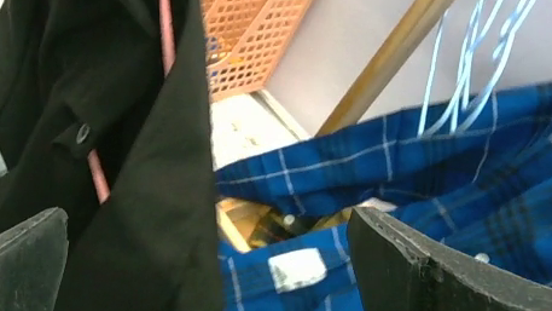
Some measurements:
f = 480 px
* **measured fingertip distance to the shirt at column 512, row 190:** 44.0 centimetres.
* **fingertip plane to the white label at column 295, row 269:** 15.9 centimetres.
* **the white label at column 295, row 269 lateral side:** Right.
